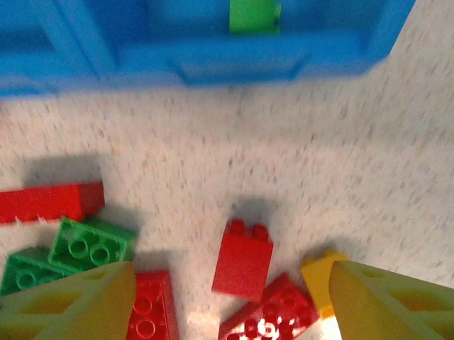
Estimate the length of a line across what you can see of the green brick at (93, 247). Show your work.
Physical size ≈ 5.1 cm
Opposite edges: (56, 237), (131, 258)
Size in the image = √((131 - 56)² + (258 - 237)²) = 78 px
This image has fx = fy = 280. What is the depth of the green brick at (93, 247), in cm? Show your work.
Distance = focal length · physical size / size in the image = 280 · 5.1 / 78 = 18.3 cm
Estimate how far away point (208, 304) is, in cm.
20.2
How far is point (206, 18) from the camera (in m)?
0.20
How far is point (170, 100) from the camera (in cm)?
20.1
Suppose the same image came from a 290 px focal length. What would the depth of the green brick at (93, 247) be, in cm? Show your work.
Distance = focal length · physical size / size in the image = 290 · 5.1 / 78 = 19.0 cm
